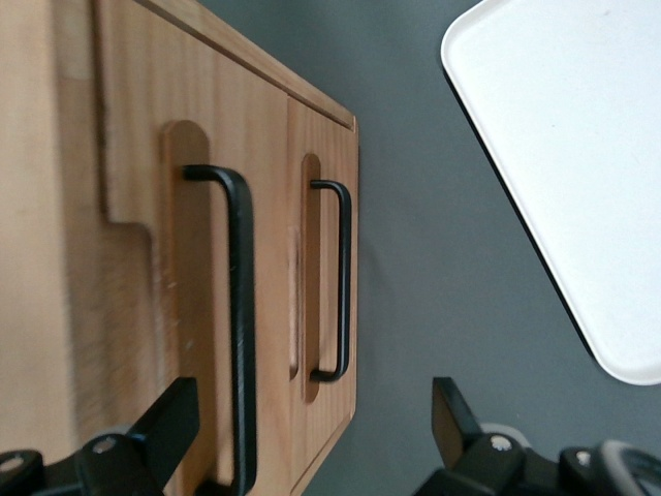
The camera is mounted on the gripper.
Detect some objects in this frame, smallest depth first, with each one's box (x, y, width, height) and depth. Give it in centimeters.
- wooden cabinet: [0, 0, 358, 496], 15.5 cm
- white tray: [441, 0, 220, 384], 36.3 cm

